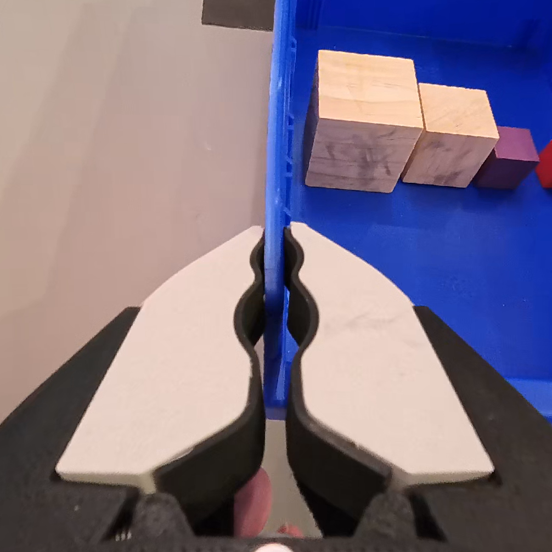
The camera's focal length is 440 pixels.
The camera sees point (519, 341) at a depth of 21.8 centimeters.
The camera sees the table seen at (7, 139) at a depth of 25.2 centimeters.
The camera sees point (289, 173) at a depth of 17.2 centimeters.
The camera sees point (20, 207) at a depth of 23.2 centimeters.
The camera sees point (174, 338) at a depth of 8.6 centimeters.
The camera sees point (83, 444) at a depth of 6.7 centimeters.
